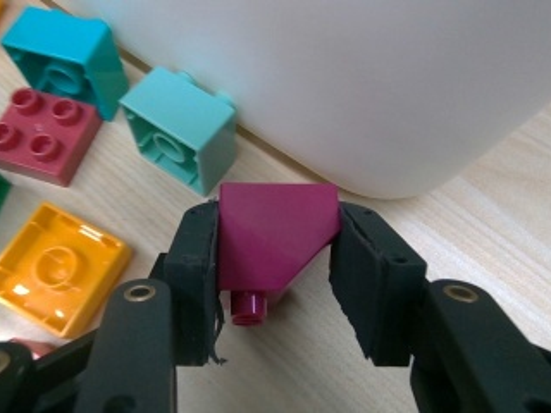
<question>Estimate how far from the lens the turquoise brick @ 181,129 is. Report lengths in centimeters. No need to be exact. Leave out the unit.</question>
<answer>11</answer>
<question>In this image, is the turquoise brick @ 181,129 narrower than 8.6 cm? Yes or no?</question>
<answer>Yes</answer>
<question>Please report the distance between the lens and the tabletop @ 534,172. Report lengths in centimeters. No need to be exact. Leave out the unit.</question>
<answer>15</answer>
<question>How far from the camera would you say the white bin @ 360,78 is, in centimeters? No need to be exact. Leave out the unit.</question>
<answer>9</answer>
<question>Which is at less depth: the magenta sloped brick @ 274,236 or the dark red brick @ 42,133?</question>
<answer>magenta sloped brick</answer>
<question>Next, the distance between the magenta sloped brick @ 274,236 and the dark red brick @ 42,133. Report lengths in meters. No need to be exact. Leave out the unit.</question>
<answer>0.10</answer>
